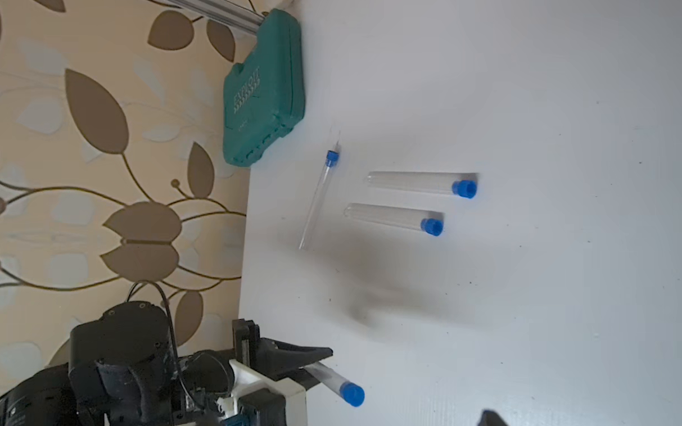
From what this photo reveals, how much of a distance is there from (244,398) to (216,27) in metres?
0.748

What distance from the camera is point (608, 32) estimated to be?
0.283 m

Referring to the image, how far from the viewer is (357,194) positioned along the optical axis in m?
0.497

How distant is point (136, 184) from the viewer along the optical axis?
28.92 inches

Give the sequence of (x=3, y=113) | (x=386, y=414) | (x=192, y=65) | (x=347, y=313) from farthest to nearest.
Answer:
(x=192, y=65), (x=3, y=113), (x=347, y=313), (x=386, y=414)

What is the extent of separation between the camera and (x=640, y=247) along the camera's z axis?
0.839ft

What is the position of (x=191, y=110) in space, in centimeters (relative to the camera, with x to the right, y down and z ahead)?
(-31.1, -19.7, 79.0)

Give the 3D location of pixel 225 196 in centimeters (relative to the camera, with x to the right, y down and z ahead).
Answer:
(-25.5, -3.3, 83.4)

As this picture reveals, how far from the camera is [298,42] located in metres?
0.658

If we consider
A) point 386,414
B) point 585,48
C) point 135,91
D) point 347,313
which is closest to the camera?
point 585,48

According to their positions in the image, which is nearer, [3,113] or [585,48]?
[585,48]

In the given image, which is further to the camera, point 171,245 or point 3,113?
point 171,245

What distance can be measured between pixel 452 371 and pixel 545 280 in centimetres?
12.3

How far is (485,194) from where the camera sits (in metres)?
0.351

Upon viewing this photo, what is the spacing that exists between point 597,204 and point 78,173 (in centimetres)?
77.6

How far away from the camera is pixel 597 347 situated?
270mm

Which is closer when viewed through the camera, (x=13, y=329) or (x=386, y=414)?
(x=386, y=414)

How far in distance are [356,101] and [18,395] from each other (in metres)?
0.462

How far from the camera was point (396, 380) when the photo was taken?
419 millimetres

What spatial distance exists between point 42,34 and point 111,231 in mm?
332

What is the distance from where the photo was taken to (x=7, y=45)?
0.622 metres

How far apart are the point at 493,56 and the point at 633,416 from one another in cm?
28.9

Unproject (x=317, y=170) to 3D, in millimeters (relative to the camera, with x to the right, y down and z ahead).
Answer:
(-34, -60, 578)
